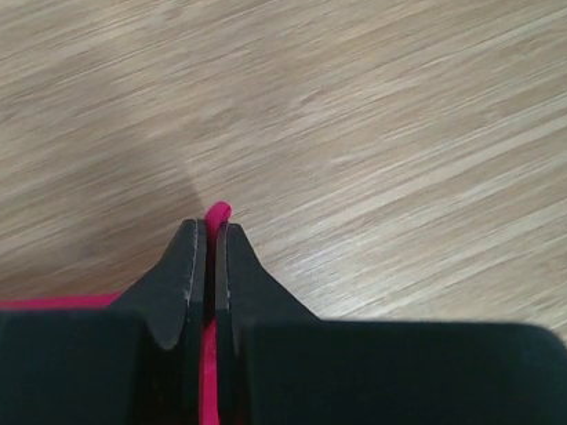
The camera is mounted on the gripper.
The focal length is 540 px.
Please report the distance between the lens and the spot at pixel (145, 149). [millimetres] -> ~173 mm
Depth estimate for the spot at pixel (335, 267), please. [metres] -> ~0.185 m
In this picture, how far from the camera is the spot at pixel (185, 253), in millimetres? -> ~115 mm
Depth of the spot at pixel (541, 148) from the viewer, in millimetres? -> ~198 mm
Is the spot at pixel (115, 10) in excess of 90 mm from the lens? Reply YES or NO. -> YES
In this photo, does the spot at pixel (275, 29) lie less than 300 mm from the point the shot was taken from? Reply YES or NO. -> YES
